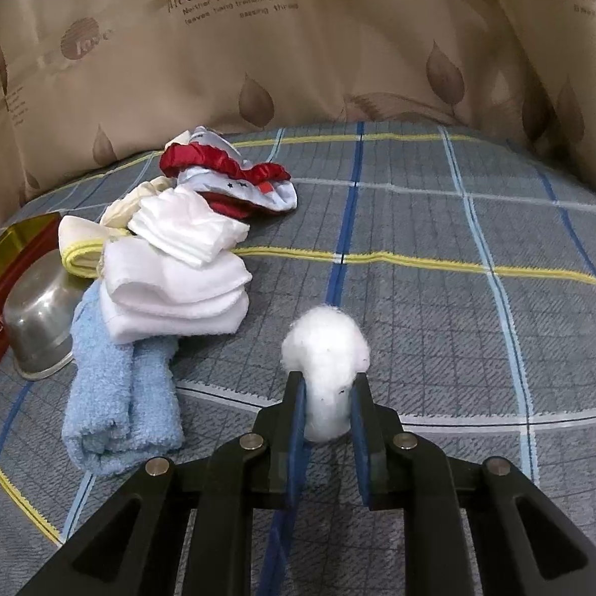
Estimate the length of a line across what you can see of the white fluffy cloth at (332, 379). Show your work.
True size ≈ 5.0 cm
Endpoints: (310, 309), (348, 429)
Size in pixels = sqrt((348 - 310)^2 + (429 - 309)^2) = 126 px
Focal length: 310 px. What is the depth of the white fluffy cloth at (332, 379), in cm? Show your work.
Distance from the camera = focal length * true size / size in pixels = 310 * 5.0 / 126 = 12.3 cm
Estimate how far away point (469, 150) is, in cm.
30.0
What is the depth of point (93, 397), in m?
0.10
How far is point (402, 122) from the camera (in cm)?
34.9
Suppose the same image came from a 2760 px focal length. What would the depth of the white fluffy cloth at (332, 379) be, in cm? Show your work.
Distance from the camera = focal length * true size / size in pixels = 2760 * 5.0 / 126 = 109.5 cm
